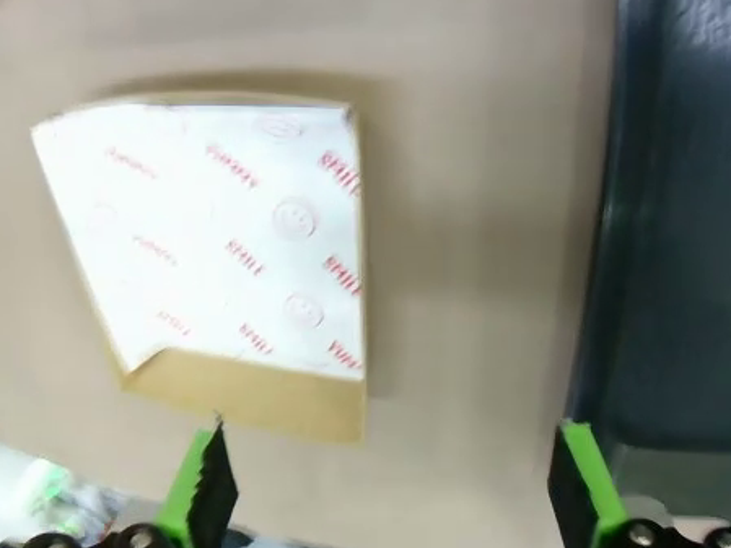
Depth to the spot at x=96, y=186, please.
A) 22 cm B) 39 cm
A
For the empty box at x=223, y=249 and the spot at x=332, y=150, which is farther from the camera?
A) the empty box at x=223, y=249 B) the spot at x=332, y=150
A
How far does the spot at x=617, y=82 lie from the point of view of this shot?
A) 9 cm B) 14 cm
B
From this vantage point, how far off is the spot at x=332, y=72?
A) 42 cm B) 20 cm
B
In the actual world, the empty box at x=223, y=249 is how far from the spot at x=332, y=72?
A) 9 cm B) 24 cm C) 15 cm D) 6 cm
A
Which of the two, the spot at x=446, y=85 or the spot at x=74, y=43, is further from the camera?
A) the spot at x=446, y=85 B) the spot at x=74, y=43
B
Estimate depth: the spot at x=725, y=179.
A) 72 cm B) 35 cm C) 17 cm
C
